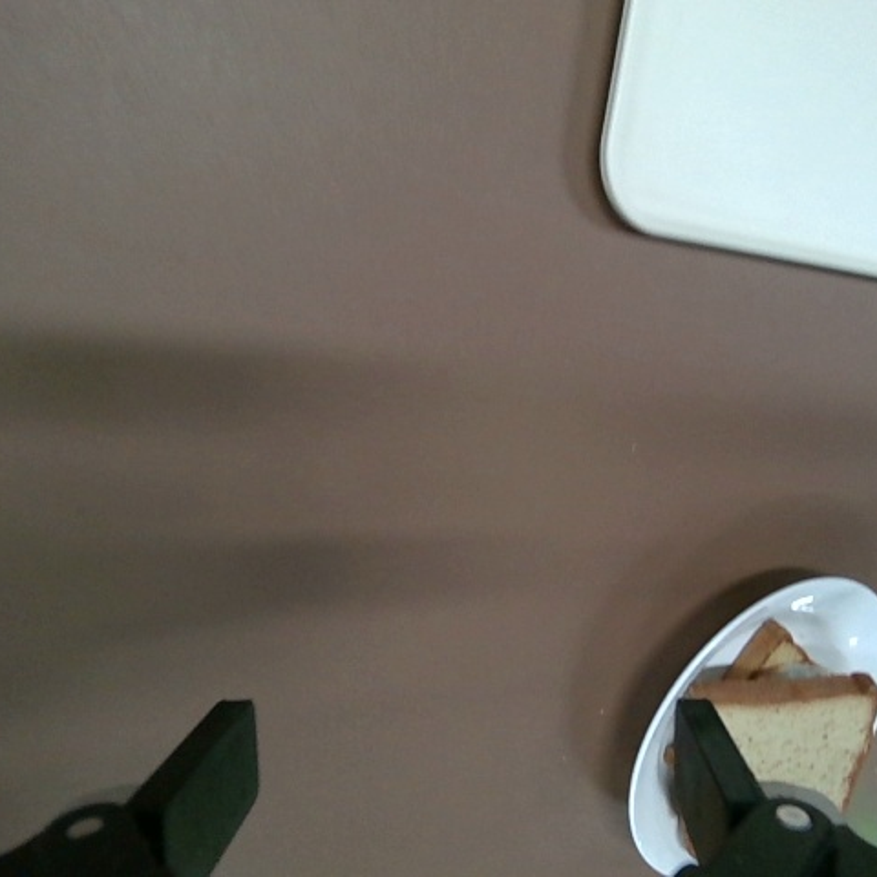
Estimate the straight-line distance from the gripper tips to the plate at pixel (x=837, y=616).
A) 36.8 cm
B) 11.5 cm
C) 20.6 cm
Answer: A
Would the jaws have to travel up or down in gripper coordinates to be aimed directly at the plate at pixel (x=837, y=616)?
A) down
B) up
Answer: A
